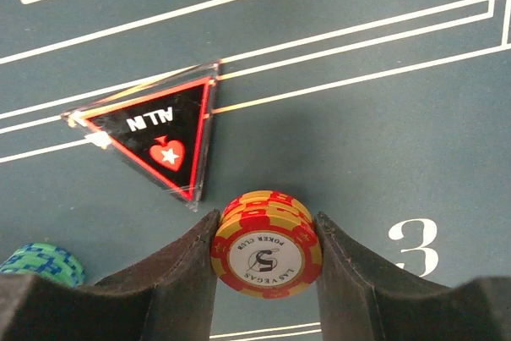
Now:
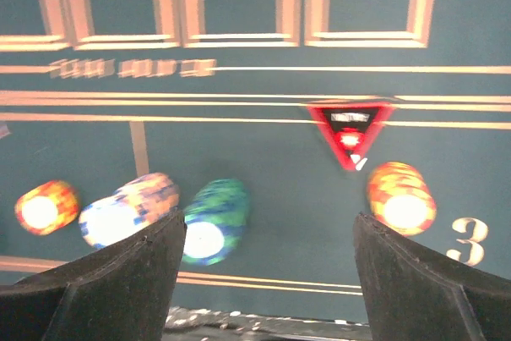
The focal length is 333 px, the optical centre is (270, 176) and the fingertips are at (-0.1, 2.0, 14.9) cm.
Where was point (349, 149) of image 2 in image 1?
[174, 171]
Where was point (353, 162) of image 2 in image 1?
[189, 190]
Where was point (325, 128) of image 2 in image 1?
[122, 146]
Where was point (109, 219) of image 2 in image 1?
out of view
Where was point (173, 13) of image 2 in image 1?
out of view
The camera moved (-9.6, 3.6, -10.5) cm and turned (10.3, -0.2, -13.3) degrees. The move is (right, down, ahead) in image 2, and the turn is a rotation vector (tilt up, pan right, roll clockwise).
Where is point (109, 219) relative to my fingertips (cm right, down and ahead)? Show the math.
In image 1: out of view, so can't triangulate
Depth: about 22.9 cm
Right of the camera = (x - centre x) * depth / focal length = (109 - 270) * 22.9 / 333 = -11.1 cm
Down from the camera = (y - centre y) * depth / focal length = (219 - 176) * 22.9 / 333 = 3.0 cm
Offset = (right, down, depth) - fingertips = (-11.1, 3.0, 22.9) - (-0.1, 2.0, 14.9) = (-11.0, 1.0, 8.0) cm
Between the fingers? no
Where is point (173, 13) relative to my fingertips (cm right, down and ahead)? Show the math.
In image 1: out of view, so can't triangulate
Depth: about 24.7 cm
Right of the camera: about -7.3 cm
Down from the camera: about -12.2 cm
Offset = (right, down, depth) - fingertips = (-7.3, -12.2, 24.7) - (-0.1, 2.0, 14.9) = (-7.2, -14.2, 9.8) cm
Between the fingers? no
